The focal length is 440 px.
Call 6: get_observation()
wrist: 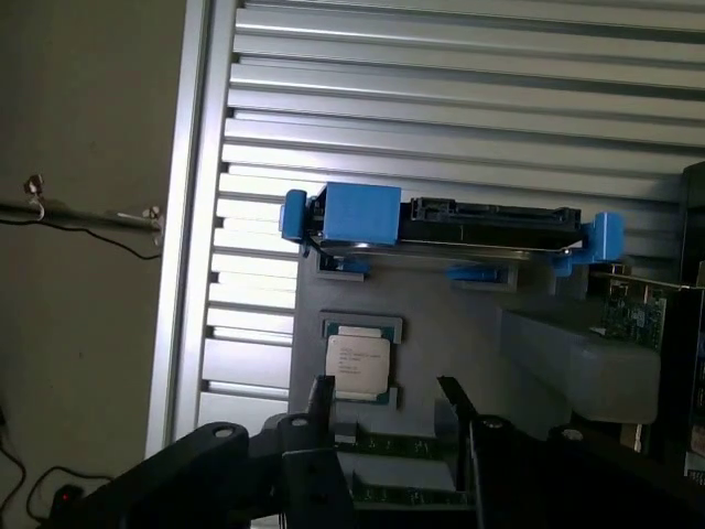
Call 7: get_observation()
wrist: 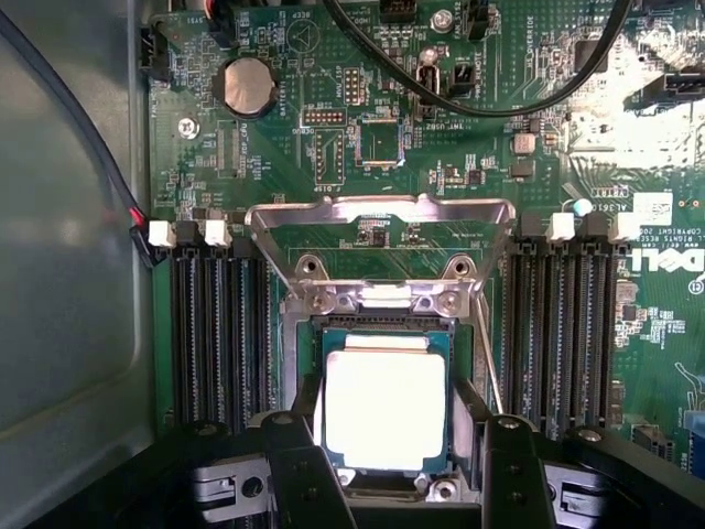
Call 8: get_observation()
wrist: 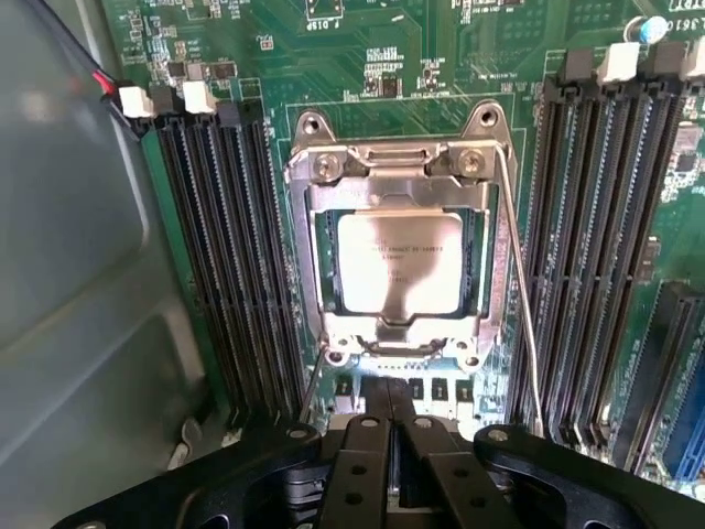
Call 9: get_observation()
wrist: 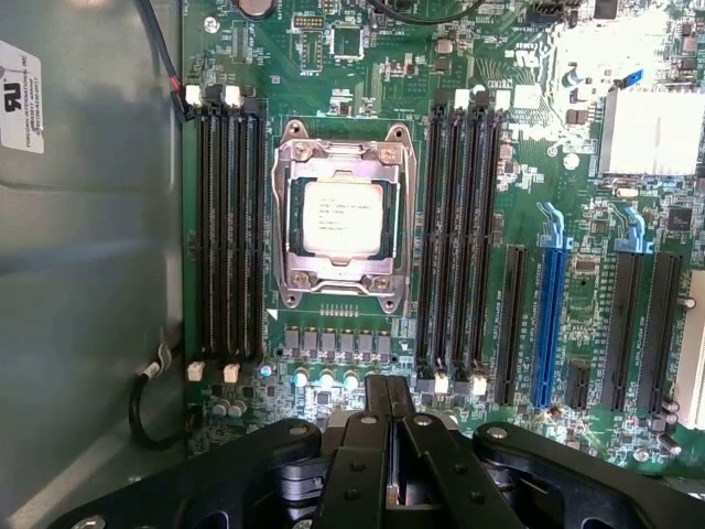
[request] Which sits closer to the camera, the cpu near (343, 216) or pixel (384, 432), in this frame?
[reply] pixel (384, 432)
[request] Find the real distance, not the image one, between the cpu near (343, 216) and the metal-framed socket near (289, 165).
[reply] about 41 mm
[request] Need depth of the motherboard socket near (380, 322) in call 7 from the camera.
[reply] about 158 mm
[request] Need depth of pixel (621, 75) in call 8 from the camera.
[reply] about 109 mm
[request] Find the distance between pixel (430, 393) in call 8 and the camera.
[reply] about 187 mm
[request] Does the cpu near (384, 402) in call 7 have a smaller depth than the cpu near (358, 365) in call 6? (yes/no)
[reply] yes
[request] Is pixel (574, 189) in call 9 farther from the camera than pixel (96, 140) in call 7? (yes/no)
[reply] yes
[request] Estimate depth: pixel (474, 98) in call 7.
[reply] about 156 mm
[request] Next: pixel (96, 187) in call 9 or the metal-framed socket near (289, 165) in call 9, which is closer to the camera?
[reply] pixel (96, 187) in call 9
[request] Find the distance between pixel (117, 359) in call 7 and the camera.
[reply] about 155 mm
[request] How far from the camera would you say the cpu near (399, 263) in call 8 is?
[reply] about 154 mm
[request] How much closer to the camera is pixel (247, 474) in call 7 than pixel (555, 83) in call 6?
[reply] 205 mm
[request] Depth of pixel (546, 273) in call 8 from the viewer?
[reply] about 153 mm
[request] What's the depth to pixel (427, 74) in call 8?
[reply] about 132 mm
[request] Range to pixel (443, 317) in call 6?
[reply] about 298 mm
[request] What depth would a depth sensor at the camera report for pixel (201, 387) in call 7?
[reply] about 170 mm
